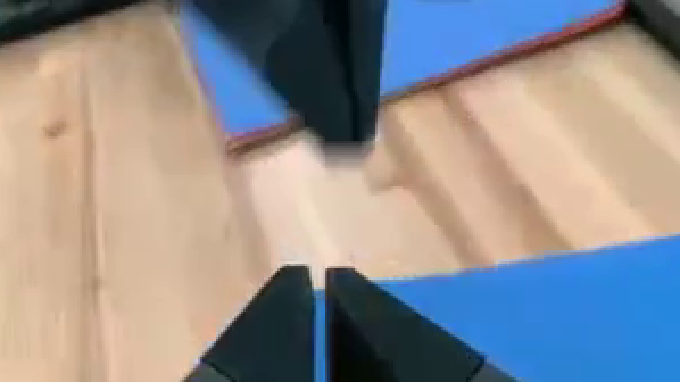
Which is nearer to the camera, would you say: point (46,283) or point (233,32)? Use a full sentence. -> Checking point (46,283) against point (233,32), the one with less depth is point (233,32).
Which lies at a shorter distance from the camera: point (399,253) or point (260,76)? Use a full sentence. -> The nearer to the camera, of point (399,253) and point (260,76), is point (260,76).
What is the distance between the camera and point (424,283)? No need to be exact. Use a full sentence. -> The picture puts point (424,283) at a depth of 43 centimeters.
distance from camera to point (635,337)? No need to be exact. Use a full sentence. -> Seen from the camera, point (635,337) lies at a depth of 39 centimeters.
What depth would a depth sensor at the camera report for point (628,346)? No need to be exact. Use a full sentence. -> The distance between the camera and point (628,346) comes out to 38 centimeters.
